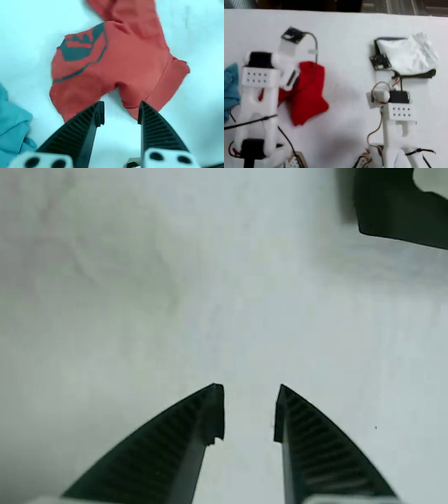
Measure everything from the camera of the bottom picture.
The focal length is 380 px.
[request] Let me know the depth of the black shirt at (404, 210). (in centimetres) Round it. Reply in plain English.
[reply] The black shirt at (404, 210) has a depth from the camera of 16 centimetres.
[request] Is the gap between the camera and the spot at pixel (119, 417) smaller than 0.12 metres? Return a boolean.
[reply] False
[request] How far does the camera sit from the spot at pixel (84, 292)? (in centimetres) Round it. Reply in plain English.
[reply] The distance between the lens and the spot at pixel (84, 292) is 19 centimetres.
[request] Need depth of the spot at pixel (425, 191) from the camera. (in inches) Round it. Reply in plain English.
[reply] In this image, the depth of the spot at pixel (425, 191) is roughly 6 inches.
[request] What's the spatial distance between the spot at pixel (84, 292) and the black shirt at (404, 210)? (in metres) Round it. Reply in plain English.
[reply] Measured in 3D, the distance from the spot at pixel (84, 292) to the black shirt at (404, 210) is 0.15 metres.
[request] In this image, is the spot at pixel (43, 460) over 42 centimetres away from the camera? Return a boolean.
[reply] False
